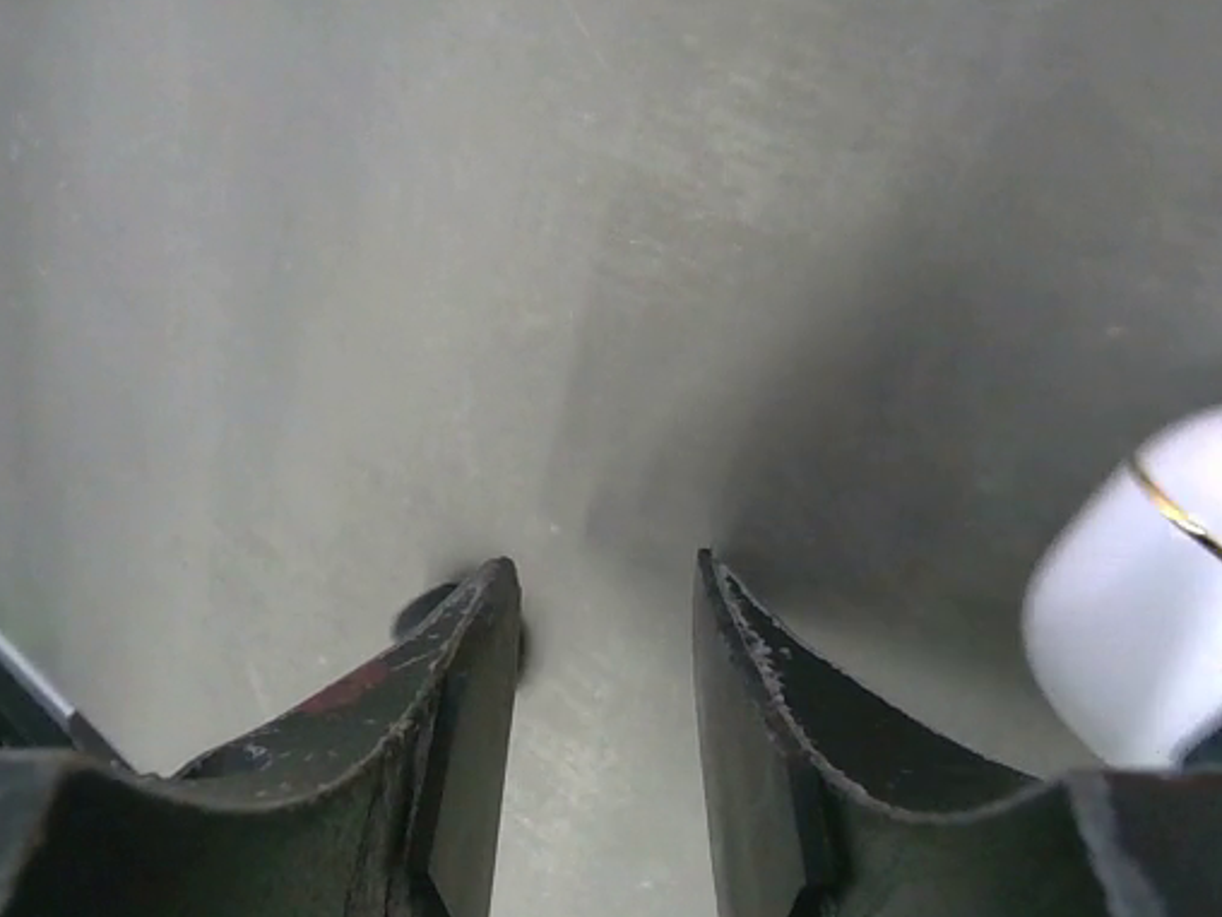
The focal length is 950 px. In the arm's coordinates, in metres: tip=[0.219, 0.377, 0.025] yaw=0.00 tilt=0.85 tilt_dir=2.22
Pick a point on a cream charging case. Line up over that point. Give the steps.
Cream charging case: at (1211, 622)
Going straight down, the gripper lands at: (646, 557)
Error right in the picture ≈ 0.081 m
Error up in the picture ≈ 0.017 m (measured in the arm's xy plane; from this camera angle, the point appears below the landing spot)
Picture right, in the arm's axes = (cos(yaw), sin(yaw)) = (cos(0.00), sin(0.00)) = (1.000, 0.000)
Picture up, in the arm's axes = (-sin(yaw), cos(yaw)) = (0.000, 1.000)
Move = error right × picture right + error up × picture up = 0.081 × (1.000, 0.000) + 0.017 × (0.000, 1.000) = (0.081, 0.017) m
Target = tip + move = (0.219, 0.377) + (0.081, 0.017) = (0.300, 0.394) m
Distance to move = √(0.081² + 0.017²) = 0.083 m
Lined up before moving (within 0.02 m)? 0.083 ≥ 0.02, so no
